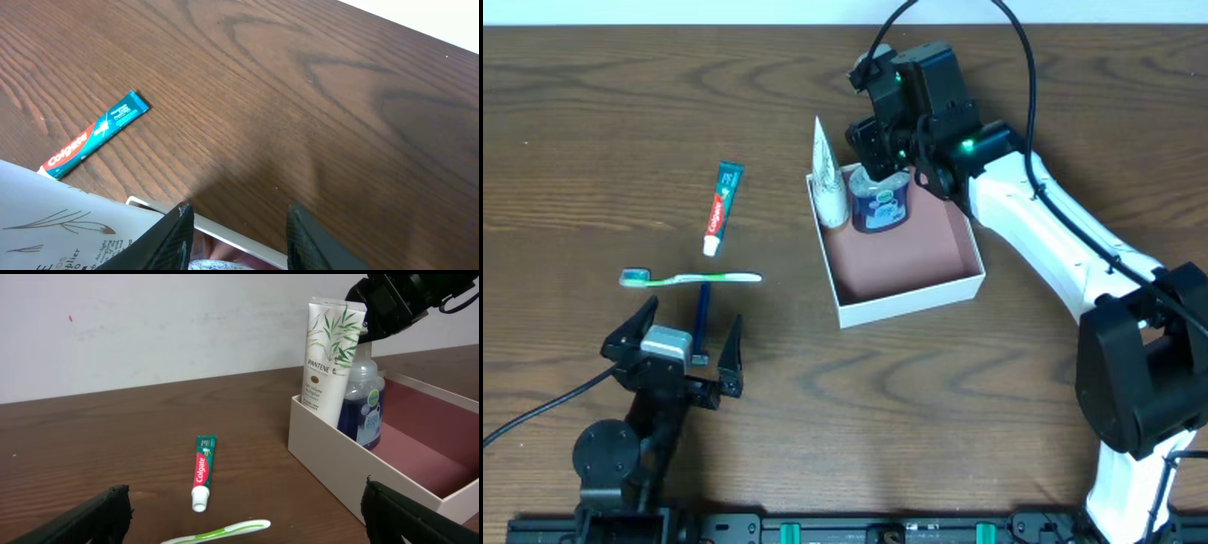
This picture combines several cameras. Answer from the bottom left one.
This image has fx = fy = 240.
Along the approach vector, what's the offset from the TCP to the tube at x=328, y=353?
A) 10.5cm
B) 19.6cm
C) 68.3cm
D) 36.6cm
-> B
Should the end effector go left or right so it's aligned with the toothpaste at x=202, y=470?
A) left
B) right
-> A
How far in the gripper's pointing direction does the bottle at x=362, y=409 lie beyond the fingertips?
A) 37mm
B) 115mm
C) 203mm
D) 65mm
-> C
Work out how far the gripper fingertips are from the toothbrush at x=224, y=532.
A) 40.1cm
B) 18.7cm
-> B
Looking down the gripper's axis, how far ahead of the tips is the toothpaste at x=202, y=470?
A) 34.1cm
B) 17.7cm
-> B
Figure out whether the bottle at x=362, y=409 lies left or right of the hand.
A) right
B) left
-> A
